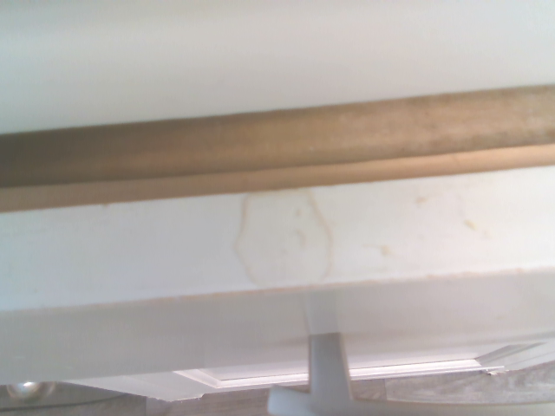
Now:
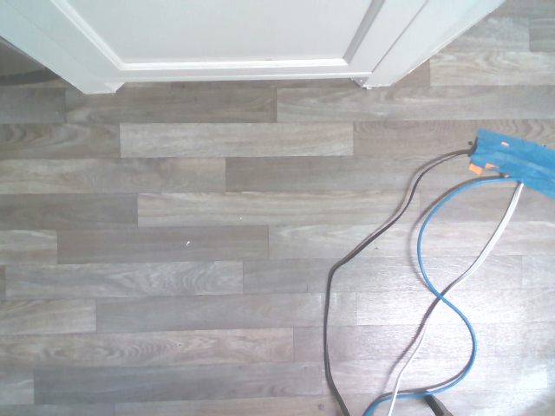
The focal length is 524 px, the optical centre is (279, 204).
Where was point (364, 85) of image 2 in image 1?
[489, 372]
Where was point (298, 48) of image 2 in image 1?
[424, 355]
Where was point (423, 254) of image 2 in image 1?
out of view
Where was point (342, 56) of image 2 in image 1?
[475, 358]
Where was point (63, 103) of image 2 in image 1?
[144, 413]
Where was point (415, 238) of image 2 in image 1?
out of view
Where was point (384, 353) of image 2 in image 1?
out of view
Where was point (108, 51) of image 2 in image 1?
[207, 376]
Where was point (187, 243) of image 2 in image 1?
out of view
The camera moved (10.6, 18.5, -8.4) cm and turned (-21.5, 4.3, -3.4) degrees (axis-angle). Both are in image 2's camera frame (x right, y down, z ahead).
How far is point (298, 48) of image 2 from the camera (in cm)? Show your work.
Match in image 1: (424, 355)
Lens distortion: small
Corrected for the turn = (424, 355) rotated by (21.5, -4.3, 3.4) degrees = (375, 160)
Parallax in y = 160 - 48 = 112 px
Pixels from centre = 160 - 204 = -44 px
Depth = (focal length · move down - pixels from centre · move ahead) / parallax = (524 · 18.5 - (-44) · (-8.4)) / 112 = (9694 - 369.6) / 112 = 9324.4 / 112 = 83.3 cm
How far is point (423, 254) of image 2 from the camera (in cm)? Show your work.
Match in image 1: out of view, so can't triangulate
Estimated depth ≈ 104.5 cm
